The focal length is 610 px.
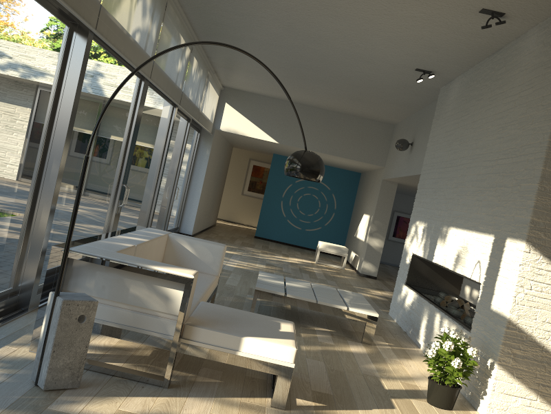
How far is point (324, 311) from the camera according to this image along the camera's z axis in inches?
233

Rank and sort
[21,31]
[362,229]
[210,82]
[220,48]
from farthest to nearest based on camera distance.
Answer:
[362,229] > [210,82] > [220,48] > [21,31]

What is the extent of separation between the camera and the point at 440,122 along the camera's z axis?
299 inches

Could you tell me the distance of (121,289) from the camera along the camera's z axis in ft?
11.7

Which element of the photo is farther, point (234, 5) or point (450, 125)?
point (450, 125)

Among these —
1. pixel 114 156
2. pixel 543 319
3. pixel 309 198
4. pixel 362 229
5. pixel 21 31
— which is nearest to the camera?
pixel 21 31

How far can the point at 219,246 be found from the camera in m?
5.57

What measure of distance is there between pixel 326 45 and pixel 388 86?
1.81 m

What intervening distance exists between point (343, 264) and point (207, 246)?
7394 millimetres

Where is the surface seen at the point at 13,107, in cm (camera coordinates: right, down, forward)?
(-162, -61, 374)

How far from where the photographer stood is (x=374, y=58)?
7.24m

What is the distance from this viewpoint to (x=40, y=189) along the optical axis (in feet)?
14.4

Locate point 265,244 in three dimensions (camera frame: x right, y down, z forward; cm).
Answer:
(-24, 88, 1423)

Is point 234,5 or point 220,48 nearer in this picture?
point 234,5

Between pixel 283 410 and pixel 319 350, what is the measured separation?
5.59 ft

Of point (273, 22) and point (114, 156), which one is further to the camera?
point (273, 22)

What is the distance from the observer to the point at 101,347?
3.98 meters

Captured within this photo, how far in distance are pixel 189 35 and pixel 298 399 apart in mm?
5330

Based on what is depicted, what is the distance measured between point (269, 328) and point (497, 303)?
5.89 feet

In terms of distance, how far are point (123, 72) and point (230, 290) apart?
2.88 meters

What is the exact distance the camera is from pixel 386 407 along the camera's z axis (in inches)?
161

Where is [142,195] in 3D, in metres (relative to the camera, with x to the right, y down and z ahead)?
(-1.63, -0.14, 7.47)

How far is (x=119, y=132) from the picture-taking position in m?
5.85
